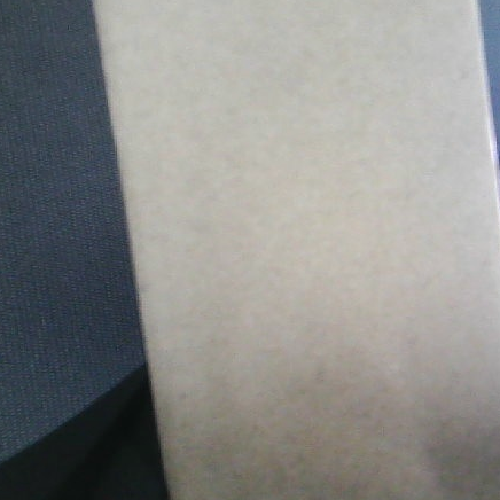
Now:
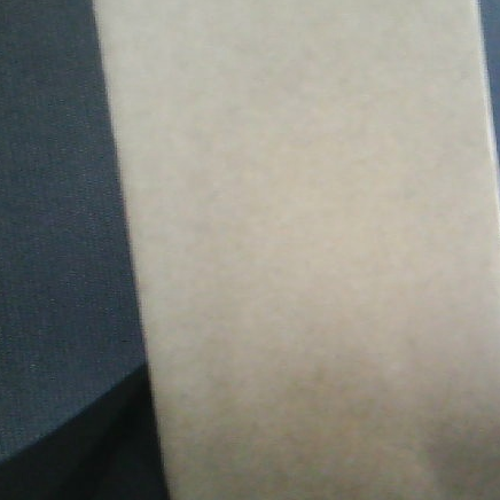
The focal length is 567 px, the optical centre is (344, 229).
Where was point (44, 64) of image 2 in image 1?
[44, 65]
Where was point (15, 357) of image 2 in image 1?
[15, 357]
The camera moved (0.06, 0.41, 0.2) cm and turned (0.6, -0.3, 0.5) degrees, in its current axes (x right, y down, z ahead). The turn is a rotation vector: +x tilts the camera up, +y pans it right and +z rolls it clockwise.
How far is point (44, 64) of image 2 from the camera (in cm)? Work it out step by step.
In image 1: (44, 65)
Lens distortion: small
Corrected for the turn = (44, 65) rotated by (-0.6, 0.3, -0.5) degrees = (47, 74)
Disparity in y = 74 - 64 = 10 px
Pixels from centre = 74 - 229 = -155 px
Depth = (focal length · move down - pixels from centre · move ahead) / disparity = (567 · 0.41 - (-155) · 0.2) / 10 = (232.47 - (-31)) / 10 = 263.47 / 10 = 26.3 cm
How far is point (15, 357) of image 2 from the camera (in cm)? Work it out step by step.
In image 1: (15, 357)
Lens distortion: small
Corrected for the turn = (15, 357) rotated by (-0.6, 0.3, -0.5) degrees = (19, 366)
Disparity in y = 366 - 357 = 9 px, too small to triangulate
Depth by eye ≈ 24.9 cm
